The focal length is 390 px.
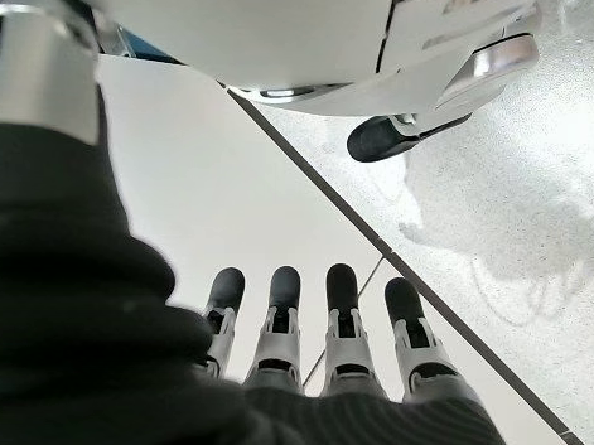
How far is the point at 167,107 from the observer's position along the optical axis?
501mm

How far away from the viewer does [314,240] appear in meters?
0.52

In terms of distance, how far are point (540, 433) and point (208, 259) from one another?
0.50 metres

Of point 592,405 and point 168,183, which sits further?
point 592,405

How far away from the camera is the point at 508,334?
2.101ft

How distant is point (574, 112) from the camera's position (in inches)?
21.41

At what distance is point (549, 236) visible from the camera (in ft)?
1.94

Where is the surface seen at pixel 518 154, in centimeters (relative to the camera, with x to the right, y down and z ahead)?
(32.5, -10.1, 58.1)

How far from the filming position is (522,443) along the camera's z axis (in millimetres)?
513

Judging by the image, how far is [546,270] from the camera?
1.972 feet

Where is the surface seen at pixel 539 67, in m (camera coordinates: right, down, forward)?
(0.336, -0.216, 0.547)

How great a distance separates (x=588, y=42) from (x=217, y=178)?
517 millimetres

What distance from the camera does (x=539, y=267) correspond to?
0.60 metres

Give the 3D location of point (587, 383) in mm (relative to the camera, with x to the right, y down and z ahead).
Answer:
(428, 237, 609)

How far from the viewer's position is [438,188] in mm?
629

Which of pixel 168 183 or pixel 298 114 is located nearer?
pixel 168 183

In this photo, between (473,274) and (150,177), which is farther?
(473,274)

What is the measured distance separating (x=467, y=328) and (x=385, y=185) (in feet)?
0.87

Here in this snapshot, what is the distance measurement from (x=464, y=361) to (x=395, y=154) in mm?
310

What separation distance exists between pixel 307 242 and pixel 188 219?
0.519ft

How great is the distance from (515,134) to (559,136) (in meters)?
0.05
